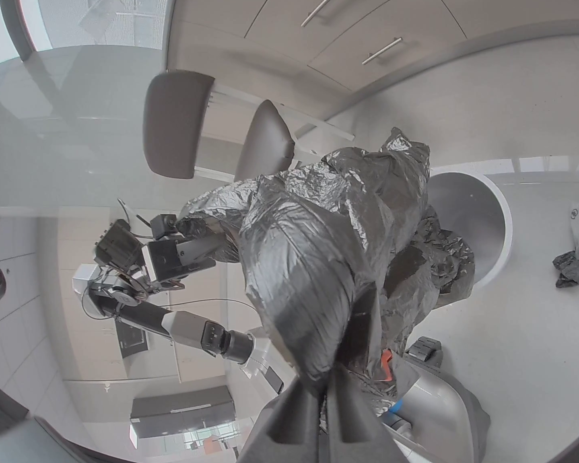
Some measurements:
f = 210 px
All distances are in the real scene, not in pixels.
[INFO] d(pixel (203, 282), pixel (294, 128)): 93 inches
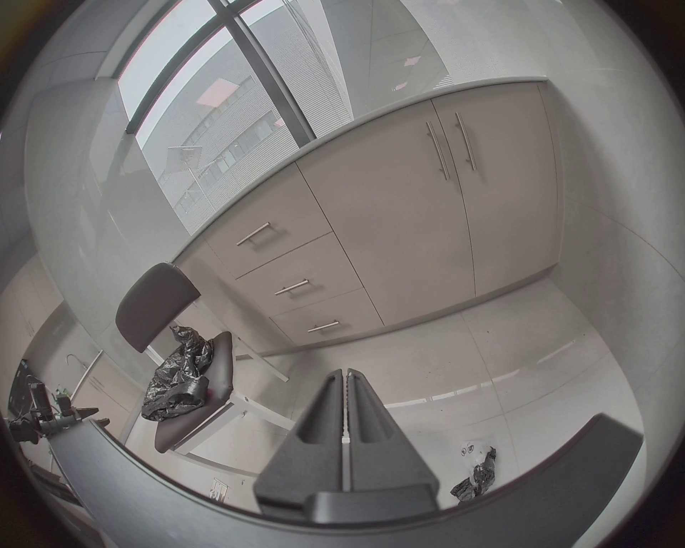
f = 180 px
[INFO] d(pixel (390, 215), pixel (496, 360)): 24 inches
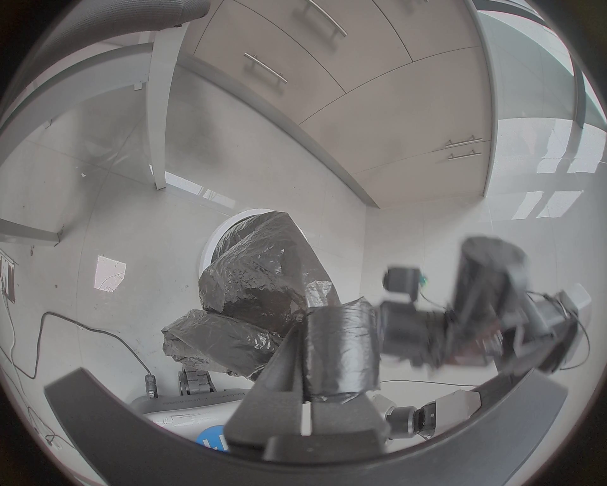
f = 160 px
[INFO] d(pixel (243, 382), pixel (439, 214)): 49 inches
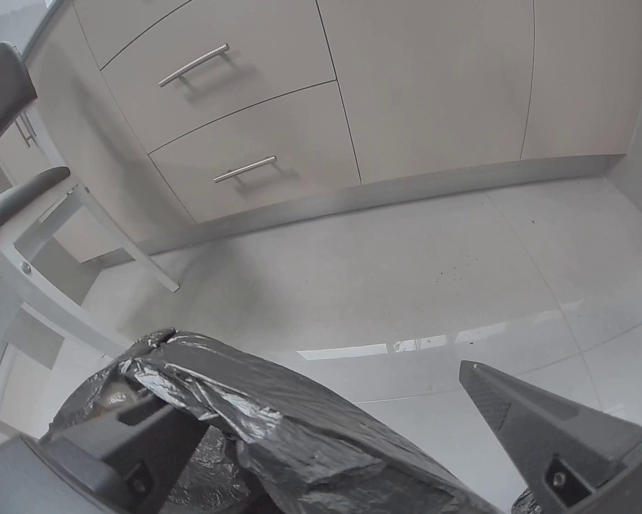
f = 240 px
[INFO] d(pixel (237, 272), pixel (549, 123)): 32 inches
